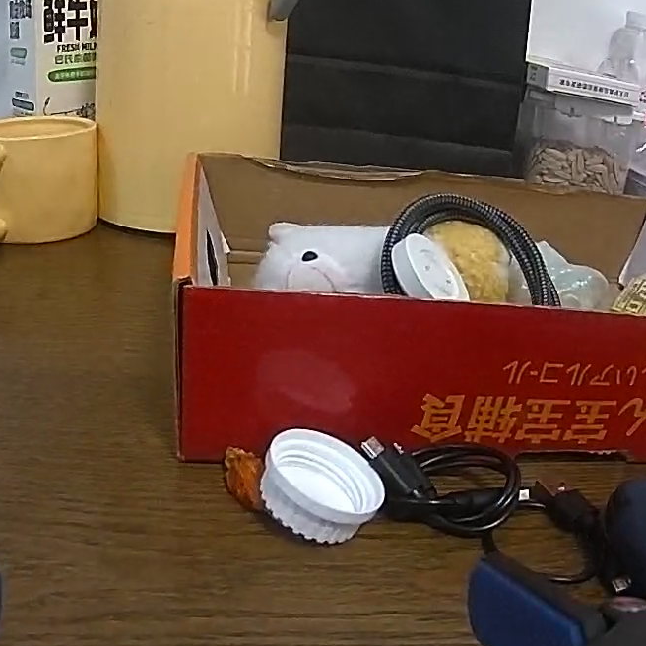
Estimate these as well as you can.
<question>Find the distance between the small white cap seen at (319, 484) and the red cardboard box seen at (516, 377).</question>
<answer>8.8cm</answer>
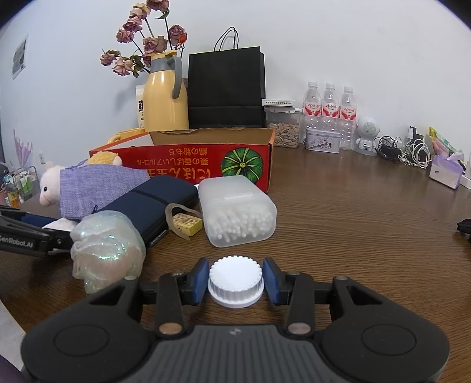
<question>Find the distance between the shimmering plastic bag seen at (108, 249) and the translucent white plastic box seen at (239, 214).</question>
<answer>11.1cm</answer>
